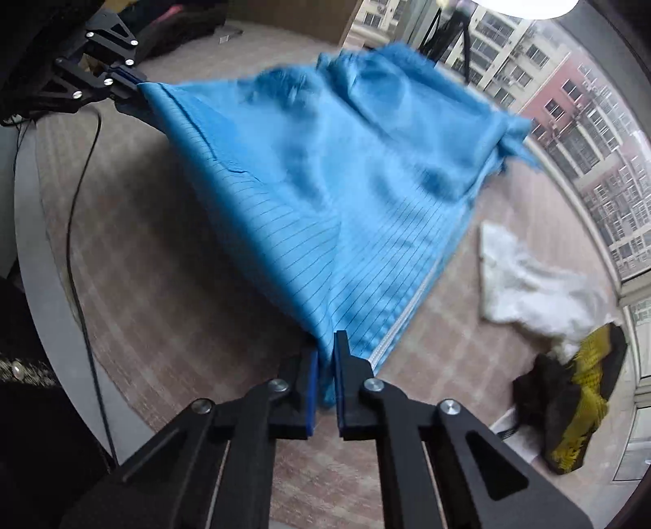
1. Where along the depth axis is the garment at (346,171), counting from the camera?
21.1 centimetres
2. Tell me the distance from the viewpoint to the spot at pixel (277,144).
20.5 centimetres
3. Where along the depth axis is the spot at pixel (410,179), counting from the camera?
23.1 centimetres
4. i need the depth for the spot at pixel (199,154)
12.1 centimetres
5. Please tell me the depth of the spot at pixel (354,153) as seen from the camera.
22.1 centimetres
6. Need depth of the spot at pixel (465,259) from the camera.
23.2 centimetres
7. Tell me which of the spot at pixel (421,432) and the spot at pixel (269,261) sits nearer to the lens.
the spot at pixel (421,432)
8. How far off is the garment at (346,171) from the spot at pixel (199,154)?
13.0 centimetres
